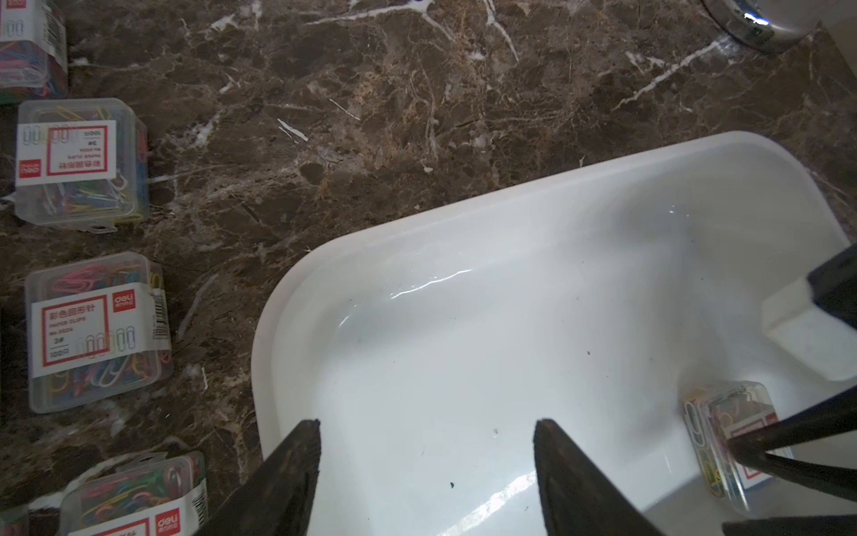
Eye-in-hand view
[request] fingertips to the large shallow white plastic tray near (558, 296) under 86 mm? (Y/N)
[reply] N
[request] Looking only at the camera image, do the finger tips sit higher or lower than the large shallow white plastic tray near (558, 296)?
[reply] lower
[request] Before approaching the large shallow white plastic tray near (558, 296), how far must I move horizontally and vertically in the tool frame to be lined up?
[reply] 99 mm to the right; 31 mm down
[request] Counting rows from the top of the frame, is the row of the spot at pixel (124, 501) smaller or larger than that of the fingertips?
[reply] larger
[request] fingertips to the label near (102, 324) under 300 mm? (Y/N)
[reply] Y
